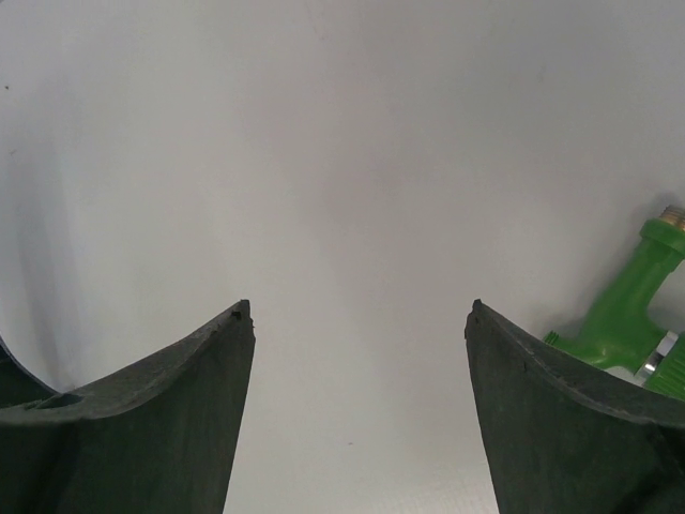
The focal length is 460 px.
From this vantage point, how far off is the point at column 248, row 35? The depth at the point at column 248, row 35 is 14.4 in.
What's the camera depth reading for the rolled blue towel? I'd need a view that shows the rolled blue towel, and this one doesn't.
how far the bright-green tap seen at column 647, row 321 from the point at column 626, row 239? The point at column 626, row 239 lies at a distance from the bright-green tap seen at column 647, row 321 of about 1.9 in.
